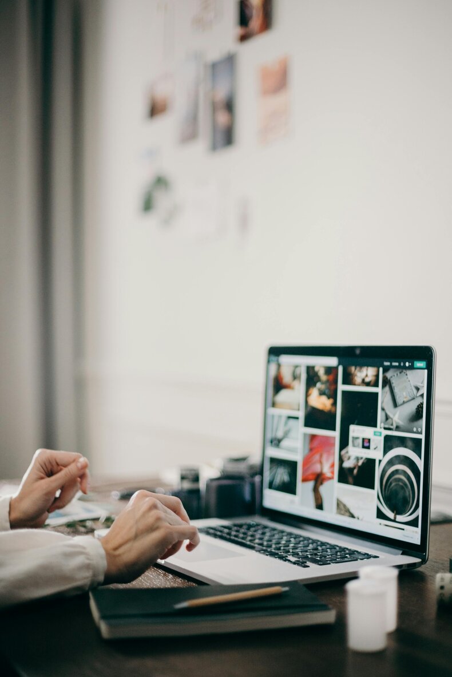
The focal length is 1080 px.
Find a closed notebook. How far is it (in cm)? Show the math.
Pixel: (203, 620)
Edge pixels: (91, 611), (333, 609)
Apparent span = √((333 - 91)² + (611 - 609)²) = 242 px
Physical span ≈ 20.2 cm
Depth = focal length · physical span / apparent span = 1080 · 20.2 / 242 = 90.1 cm
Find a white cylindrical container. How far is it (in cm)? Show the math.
Pixel: (366, 615)
Edge pixels: (363, 579), (368, 651)
Apparent span = √((368 - 363)² + (651 - 579)²) = 72 px
Physical span ≈ 5.8 cm
Depth = focal length · physical span / apparent span = 1080 · 5.8 / 72 = 87.0 cm
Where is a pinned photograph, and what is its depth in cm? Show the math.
Pixel: (222, 102)
Edge pixels: (221, 147), (225, 56)
Apparent span = √((225 - 221)² + (147 - 56)²) = 91 px
Physical span ≈ 15.6 cm
Depth = focal length · physical span / apparent span = 1080 · 15.6 / 91 = 185.1 cm
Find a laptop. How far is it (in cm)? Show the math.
Pixel: (332, 470)
Edge pixels: (256, 581), (417, 346)
Apparent span = √((417 - 256)² + (581 - 346)²) = 285 px
Physical span ≈ 29.6 cm
Depth = focal length · physical span / apparent span = 1080 · 29.6 / 285 = 112.2 cm
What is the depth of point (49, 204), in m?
2.413
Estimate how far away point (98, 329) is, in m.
2.376
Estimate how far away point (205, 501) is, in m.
1.273
